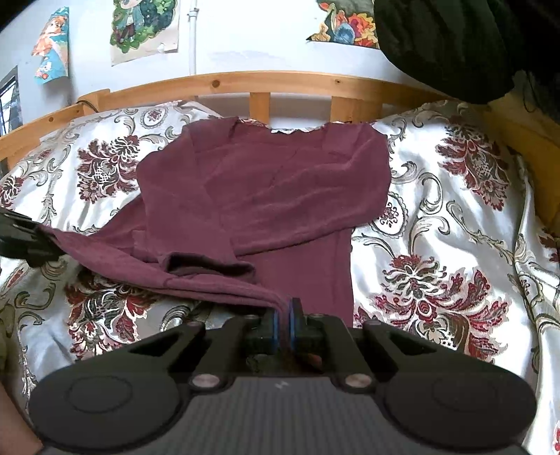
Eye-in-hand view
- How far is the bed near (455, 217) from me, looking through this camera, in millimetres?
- 285 mm
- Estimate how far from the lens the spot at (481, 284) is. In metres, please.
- 0.196 m
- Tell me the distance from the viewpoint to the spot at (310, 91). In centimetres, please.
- 51.1 cm
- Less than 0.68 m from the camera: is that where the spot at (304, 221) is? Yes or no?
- yes
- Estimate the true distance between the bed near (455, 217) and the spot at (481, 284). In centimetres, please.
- 12.1 cm
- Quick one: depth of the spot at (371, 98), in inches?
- 19.5 in
